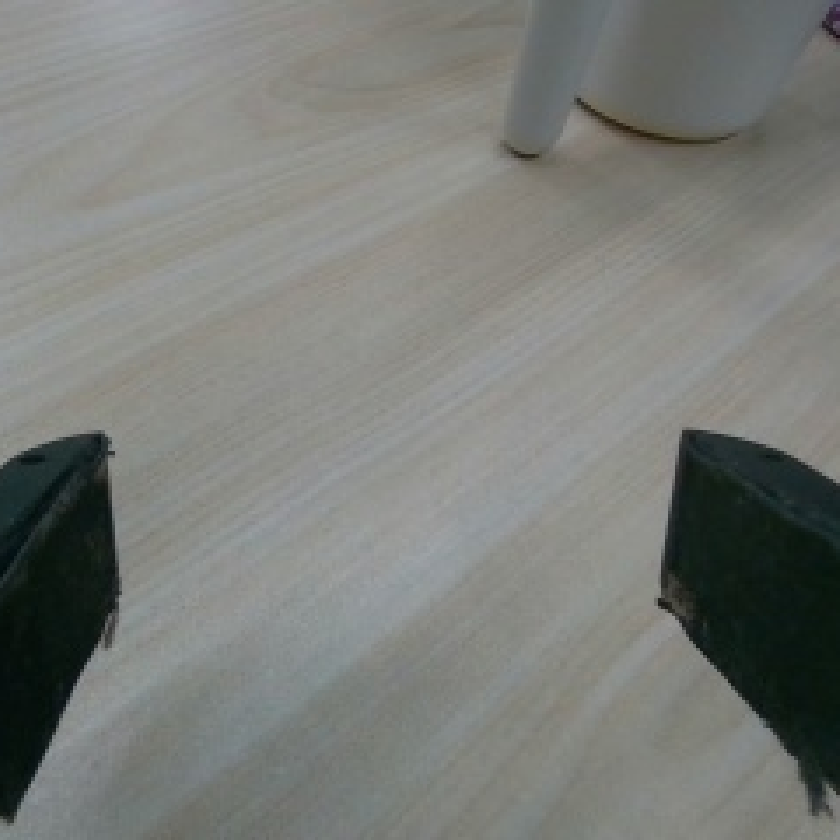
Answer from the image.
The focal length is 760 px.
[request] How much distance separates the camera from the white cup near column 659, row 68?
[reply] 21.9 cm.
